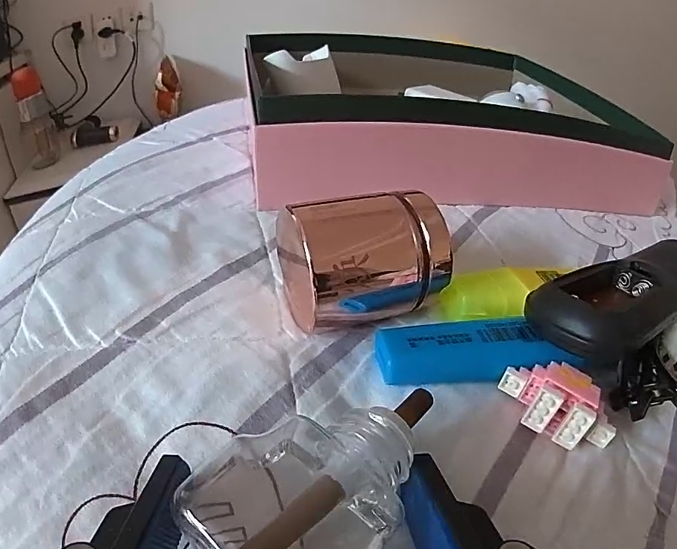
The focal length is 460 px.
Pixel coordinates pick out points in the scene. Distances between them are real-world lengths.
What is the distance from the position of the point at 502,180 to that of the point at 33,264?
248 mm

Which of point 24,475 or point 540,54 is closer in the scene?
point 24,475

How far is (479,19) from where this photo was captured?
1.249 metres

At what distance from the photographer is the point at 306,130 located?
21.0 centimetres

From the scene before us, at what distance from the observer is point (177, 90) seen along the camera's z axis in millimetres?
1114

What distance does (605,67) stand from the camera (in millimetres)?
1410

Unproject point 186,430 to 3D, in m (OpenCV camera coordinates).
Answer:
(-0.044, 0.045, 0.122)

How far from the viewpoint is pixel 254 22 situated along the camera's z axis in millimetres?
1133

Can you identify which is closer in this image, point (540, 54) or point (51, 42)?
point (51, 42)

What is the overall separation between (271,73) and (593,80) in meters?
1.656

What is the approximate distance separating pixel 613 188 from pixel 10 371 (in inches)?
13.30

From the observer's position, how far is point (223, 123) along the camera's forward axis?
33.4cm

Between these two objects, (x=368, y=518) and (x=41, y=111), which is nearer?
(x=368, y=518)

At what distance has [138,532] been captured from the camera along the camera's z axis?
0.070 meters

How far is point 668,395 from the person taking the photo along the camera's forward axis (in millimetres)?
136

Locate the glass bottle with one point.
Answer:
(303,527)

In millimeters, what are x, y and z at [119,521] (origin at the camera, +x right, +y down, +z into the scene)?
(-43, 48, 73)

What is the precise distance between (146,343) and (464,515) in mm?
118
